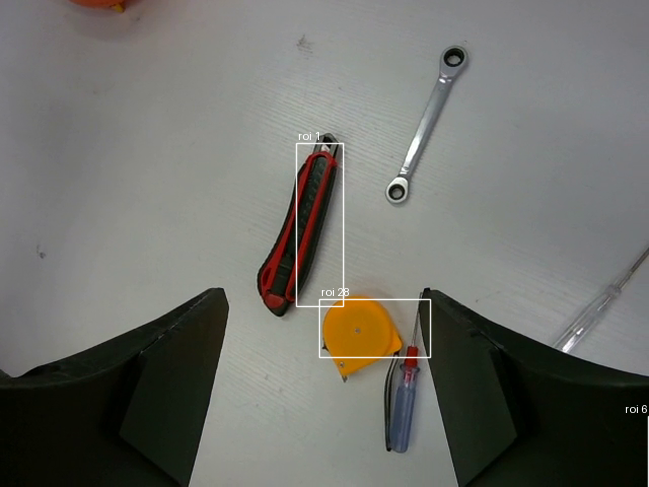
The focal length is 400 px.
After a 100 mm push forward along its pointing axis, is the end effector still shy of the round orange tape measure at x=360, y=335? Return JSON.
{"estimate": false}
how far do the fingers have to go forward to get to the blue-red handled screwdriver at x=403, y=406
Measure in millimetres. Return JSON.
{"estimate_mm": 26}
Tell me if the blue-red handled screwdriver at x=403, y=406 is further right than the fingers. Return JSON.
{"estimate": true}
